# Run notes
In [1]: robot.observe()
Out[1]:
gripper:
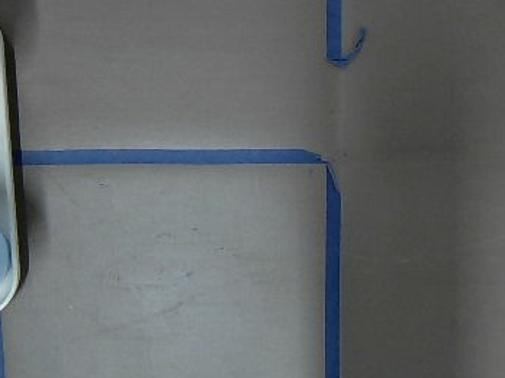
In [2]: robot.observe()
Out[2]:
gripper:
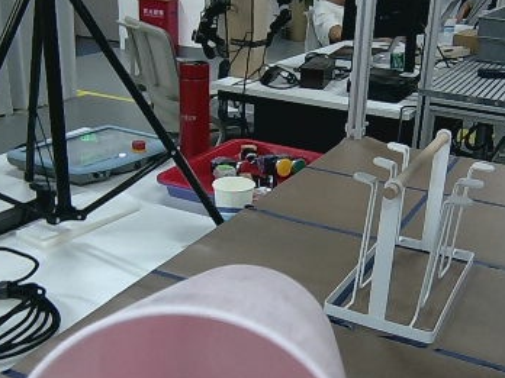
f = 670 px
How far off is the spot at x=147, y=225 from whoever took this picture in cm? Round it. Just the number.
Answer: 118
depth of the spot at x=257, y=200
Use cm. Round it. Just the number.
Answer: 110
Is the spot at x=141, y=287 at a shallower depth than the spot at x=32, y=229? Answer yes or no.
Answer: yes
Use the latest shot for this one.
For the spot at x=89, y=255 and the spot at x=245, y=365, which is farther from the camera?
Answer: spot at x=89, y=255
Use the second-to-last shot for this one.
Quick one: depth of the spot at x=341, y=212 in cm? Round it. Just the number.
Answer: 46
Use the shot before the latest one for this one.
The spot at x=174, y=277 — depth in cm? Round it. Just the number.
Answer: 48
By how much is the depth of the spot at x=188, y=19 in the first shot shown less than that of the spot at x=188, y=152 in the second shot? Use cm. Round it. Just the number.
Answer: 100
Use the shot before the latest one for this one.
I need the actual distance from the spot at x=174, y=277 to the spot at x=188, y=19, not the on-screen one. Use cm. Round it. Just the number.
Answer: 18
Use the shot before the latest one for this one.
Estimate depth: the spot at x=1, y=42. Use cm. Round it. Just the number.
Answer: 46
